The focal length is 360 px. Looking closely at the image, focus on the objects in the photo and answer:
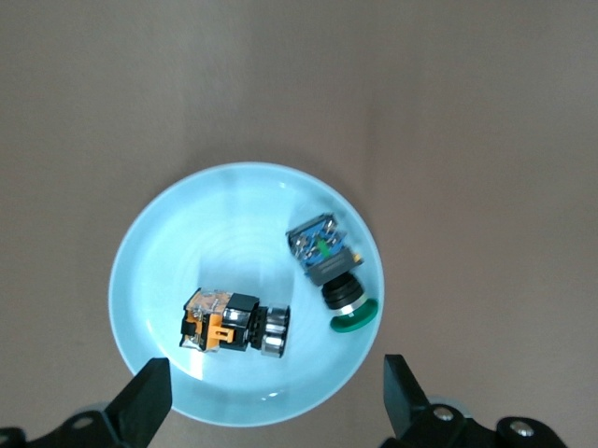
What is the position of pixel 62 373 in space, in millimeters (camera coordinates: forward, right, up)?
(247, -165, -100)

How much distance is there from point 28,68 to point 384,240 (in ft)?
0.859

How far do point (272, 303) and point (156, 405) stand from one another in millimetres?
114

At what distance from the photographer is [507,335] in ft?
0.991

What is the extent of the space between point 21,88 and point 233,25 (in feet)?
0.454

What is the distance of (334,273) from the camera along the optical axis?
24.0 cm

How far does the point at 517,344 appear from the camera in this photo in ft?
0.999

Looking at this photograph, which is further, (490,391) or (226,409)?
(490,391)

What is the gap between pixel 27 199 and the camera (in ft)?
0.759

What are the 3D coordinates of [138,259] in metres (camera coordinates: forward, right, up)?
(0.241, -0.109, -0.021)

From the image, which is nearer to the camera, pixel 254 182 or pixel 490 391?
pixel 254 182

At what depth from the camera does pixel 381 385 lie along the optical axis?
0.944ft

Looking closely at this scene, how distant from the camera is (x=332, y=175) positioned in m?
0.263

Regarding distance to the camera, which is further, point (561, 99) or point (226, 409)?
point (561, 99)

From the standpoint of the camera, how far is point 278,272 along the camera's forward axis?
10.33 inches

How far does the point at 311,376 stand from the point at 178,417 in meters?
0.102

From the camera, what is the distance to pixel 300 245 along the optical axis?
236mm
